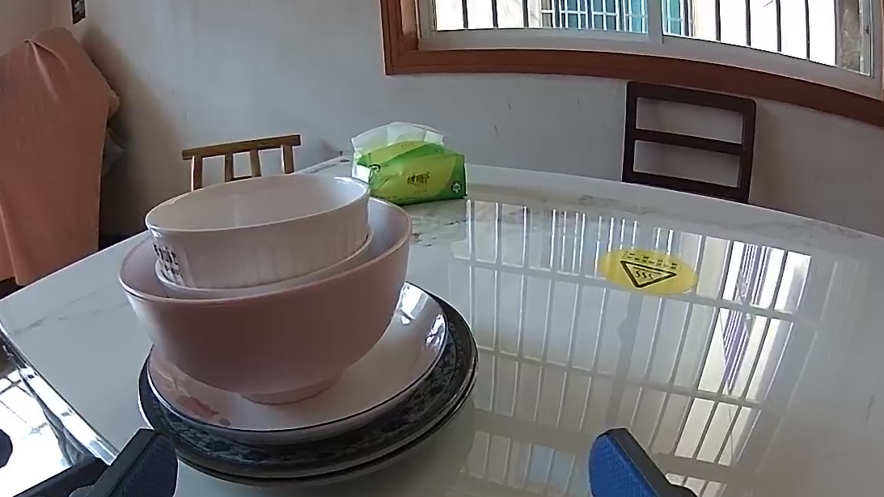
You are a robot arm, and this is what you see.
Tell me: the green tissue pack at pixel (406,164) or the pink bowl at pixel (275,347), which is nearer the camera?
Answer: pink bowl
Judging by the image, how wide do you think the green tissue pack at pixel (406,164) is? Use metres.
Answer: 0.135
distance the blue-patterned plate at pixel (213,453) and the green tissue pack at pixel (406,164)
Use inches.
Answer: 17.6
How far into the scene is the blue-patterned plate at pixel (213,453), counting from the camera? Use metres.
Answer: 0.210
